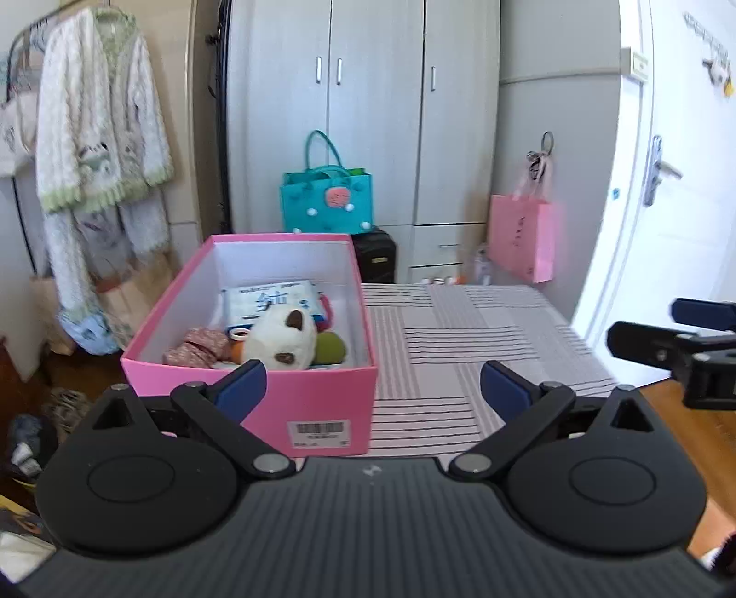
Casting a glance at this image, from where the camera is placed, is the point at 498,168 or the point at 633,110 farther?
the point at 498,168

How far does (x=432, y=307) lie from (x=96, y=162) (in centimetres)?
95.0

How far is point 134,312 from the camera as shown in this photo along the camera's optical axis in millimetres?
952

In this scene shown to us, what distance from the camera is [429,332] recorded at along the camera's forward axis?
0.469 m

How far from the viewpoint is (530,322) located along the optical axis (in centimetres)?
49.9

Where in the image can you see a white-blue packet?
(273, 298)

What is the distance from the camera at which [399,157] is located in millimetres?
1225

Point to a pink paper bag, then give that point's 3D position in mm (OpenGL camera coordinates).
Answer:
(522, 242), at (511, 140, -1072)

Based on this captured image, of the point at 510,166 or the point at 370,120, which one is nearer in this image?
the point at 370,120

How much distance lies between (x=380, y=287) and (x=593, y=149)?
0.765 metres

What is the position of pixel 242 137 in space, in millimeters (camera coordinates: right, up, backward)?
(-440, 503, -1046)

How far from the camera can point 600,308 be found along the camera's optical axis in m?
0.918

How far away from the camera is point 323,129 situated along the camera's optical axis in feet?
3.635

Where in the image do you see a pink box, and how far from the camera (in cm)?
(318,405), 24.1 cm

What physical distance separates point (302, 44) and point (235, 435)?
123.8 centimetres

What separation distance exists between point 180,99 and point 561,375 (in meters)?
1.384

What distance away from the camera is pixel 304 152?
44.46 inches

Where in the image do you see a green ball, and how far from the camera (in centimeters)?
(330, 347), 37.7 centimeters

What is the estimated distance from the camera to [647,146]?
68.2 centimetres

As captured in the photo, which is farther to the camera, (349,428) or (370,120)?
(370,120)

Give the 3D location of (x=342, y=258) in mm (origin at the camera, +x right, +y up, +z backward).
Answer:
(-40, 37, -490)

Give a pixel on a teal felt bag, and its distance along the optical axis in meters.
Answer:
(327, 203), 1.039 meters

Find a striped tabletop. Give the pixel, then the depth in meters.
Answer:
(460,350), 0.433 meters
